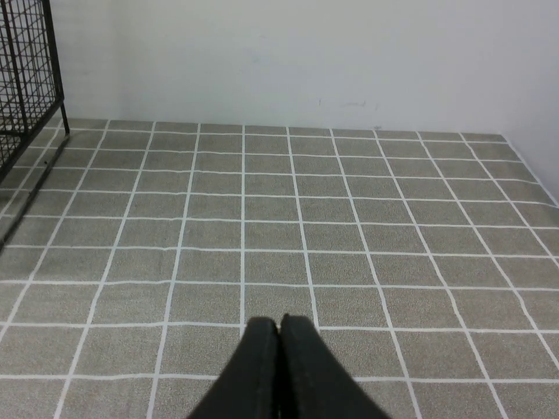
Say the depth of the point at (321, 90). Report lengths in cm. Digits only.
Answer: 57
In this picture, how far from the camera is the point at (455, 398) (cm)? Digits only.
Answer: 30
Find the depth of the tiled table at pixel (344, 233). Report lengths in cm. Digits only.
Answer: 43
The point at (166, 384) and the point at (455, 398): distance (cm)? Digits only.
Answer: 16
The point at (241, 53) or the point at (166, 384), which one's closer?
Answer: point at (166, 384)
Which is the more faraway one, the point at (167, 130) or the point at (498, 346)?
Answer: point at (167, 130)
Distance, the point at (241, 53) to the tiled table at pixel (344, 233) (cm)? Digits only.
Answer: 23
